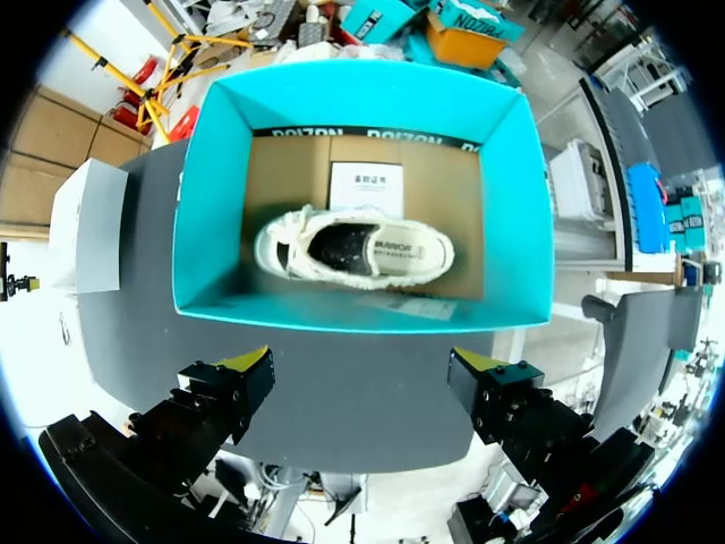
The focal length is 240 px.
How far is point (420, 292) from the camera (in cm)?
34.3
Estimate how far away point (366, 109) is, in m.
0.276
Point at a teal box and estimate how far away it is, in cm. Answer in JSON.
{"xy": [253, 101], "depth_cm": 24.9}
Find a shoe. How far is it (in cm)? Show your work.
Position in the image: (360, 248)
Opposite edges: (352, 287), (356, 210)
Span in the image = sqrt((356 - 352)^2 + (287 - 210)^2) = 77 px
Actual span ≈ 8.5 cm
Distance from the camera = focal length * actual span / span in the image = 240 * 8.5 / 77 = 26.5 cm
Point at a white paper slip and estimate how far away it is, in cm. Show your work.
Position in the image: (358, 184)
Opposite edges: (331, 186), (402, 191)
Span in the image = sqrt((402 - 331)^2 + (191 - 186)^2) = 71 px
Actual span ≈ 10.8 cm
Distance from the camera = focal length * actual span / span in the image = 240 * 10.8 / 71 = 36.5 cm
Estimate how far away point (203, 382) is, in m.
0.062
